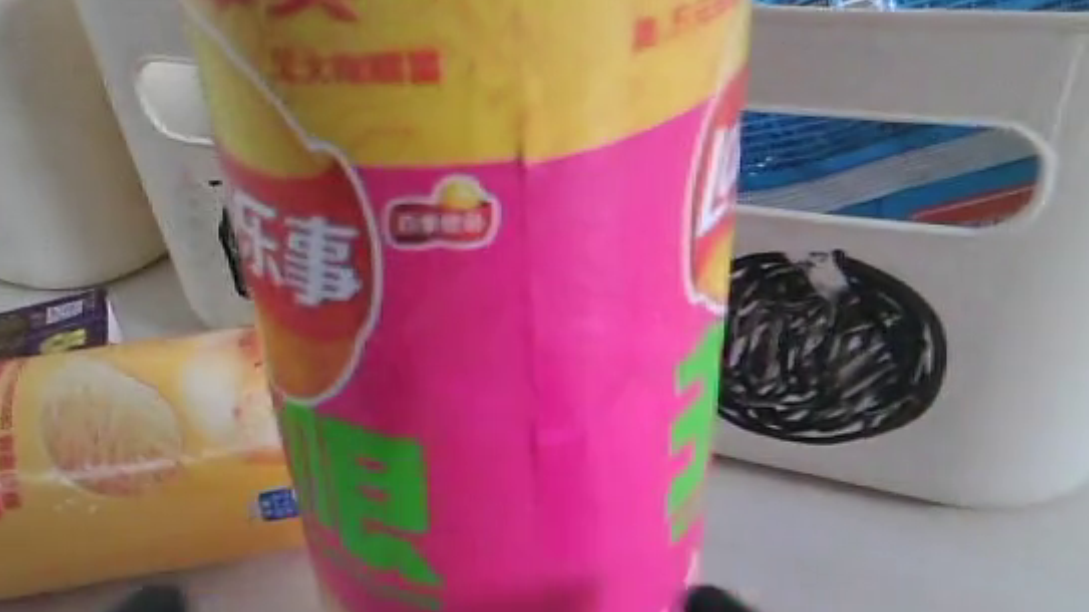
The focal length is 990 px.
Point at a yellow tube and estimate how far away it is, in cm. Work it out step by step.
Location: (29, 478)
Endpoints: (16, 359), (54, 591)
Apparent size = sqrt((54 - 16)**2 + (591 - 359)**2) = 235 px
True size ~ 6.6 cm
Distance from the camera = focal length * true size / apparent size = 990 * 6.6 / 235 = 27.8 cm
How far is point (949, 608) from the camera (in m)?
0.26
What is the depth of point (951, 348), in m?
0.25
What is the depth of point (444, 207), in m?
0.10
